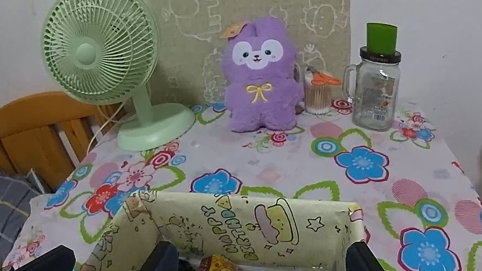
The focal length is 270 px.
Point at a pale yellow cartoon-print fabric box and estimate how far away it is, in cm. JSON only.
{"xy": [271, 231], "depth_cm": 21.9}
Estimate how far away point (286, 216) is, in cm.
20.8
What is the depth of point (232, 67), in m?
0.465
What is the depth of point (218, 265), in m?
0.218
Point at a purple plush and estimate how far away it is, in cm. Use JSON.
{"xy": [262, 96], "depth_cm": 45.1}
